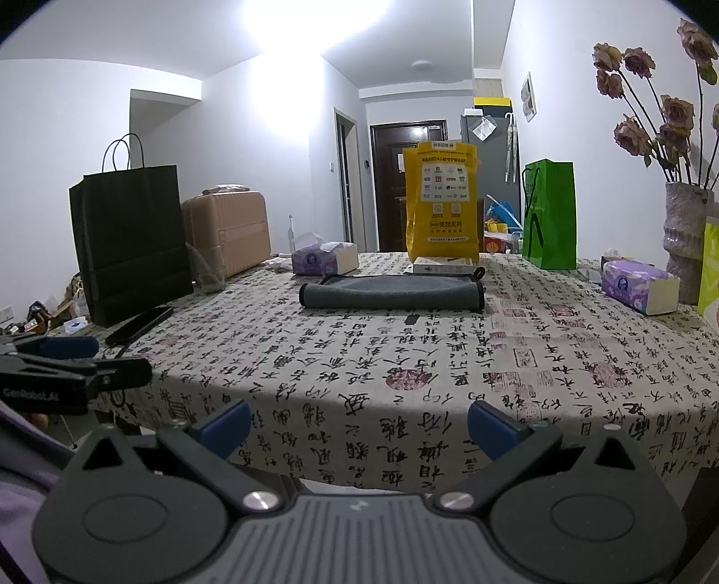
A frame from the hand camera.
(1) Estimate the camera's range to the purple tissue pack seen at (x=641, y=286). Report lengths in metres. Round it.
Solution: 0.39 metres
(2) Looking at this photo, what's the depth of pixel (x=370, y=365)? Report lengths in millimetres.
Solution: 343 millimetres
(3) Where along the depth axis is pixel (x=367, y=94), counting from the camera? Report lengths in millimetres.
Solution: 4049 millimetres
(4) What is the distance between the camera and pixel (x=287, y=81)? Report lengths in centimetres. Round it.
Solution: 262 centimetres
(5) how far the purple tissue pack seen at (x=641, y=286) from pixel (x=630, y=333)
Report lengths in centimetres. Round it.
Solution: 12 centimetres
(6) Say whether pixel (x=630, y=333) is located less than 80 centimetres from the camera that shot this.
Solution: yes
